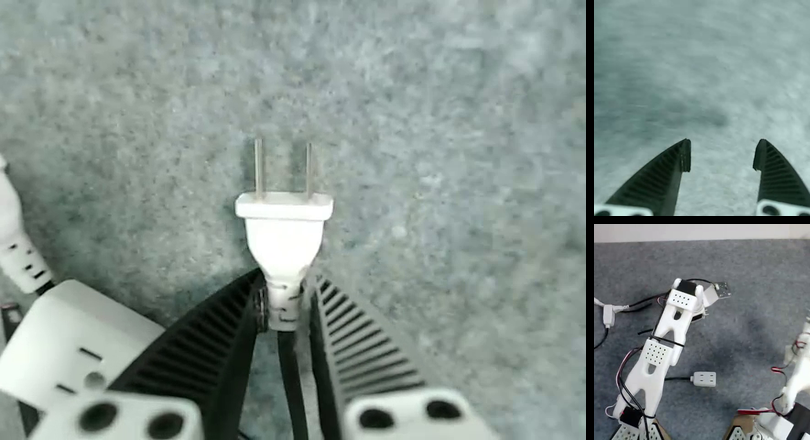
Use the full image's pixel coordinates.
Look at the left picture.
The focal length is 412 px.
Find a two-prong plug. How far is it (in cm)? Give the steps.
Location: (281, 229)
Opposite edges: (244, 221), (320, 245)
Apparent span = sqrt((320 - 244)**2 + (245 - 221)**2) = 80 px
Real span ~ 2.2 cm
Distance from the camera = focal length * real span / apparent span = 412 * 2.2 / 80 = 11.3 cm
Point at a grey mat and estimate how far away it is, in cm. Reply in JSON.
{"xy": [440, 110], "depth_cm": 11.4}
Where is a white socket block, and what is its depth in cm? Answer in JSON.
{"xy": [55, 354], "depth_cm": 11.9}
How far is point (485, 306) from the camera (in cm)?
13.1
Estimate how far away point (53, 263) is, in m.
0.145
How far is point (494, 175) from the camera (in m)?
0.118
